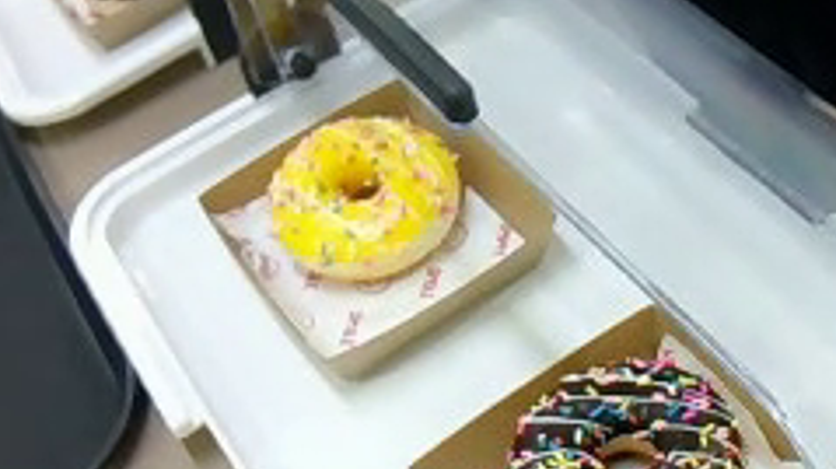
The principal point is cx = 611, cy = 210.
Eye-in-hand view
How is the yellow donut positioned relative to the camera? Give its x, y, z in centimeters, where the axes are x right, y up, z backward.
(-12.3, 0.9, -62.8)

